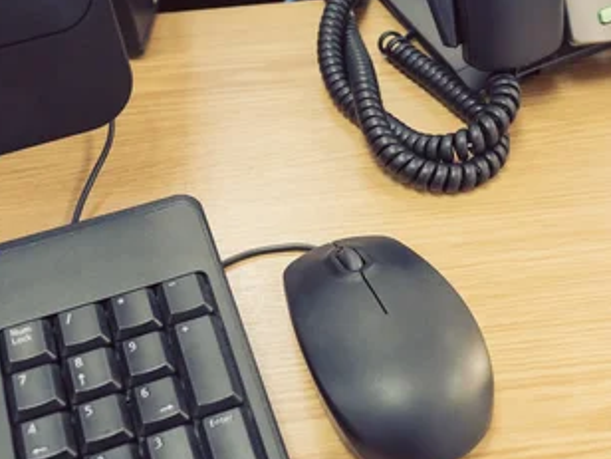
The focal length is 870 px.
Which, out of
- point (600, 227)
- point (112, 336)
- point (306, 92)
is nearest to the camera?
point (112, 336)

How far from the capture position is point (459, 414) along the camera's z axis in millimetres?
330

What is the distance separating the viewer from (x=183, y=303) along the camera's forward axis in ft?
1.18

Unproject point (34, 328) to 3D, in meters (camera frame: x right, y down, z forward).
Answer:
(-0.11, 0.04, 0.36)

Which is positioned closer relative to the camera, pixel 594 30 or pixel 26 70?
pixel 26 70

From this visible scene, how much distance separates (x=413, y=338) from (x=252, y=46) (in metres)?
0.26

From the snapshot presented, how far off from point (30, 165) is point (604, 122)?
0.32 m

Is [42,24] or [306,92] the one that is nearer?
[42,24]

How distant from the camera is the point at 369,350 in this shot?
344 millimetres

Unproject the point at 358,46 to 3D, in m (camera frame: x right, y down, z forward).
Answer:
(0.03, -0.11, 0.51)

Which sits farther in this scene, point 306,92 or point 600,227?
point 306,92

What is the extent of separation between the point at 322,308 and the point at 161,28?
0.86ft

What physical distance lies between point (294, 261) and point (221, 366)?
0.26 feet

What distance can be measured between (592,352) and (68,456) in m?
0.22

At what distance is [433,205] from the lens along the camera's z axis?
44 cm

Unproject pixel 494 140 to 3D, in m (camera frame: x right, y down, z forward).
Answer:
(0.10, -0.05, 0.45)

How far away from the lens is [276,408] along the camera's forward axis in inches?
14.5

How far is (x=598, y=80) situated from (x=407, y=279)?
21cm

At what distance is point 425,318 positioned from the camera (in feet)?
1.16

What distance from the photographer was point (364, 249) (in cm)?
38

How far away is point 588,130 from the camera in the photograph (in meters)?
0.47

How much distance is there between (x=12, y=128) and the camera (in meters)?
0.41

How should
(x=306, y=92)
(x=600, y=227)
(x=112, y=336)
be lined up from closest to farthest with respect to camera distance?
(x=112, y=336) < (x=600, y=227) < (x=306, y=92)
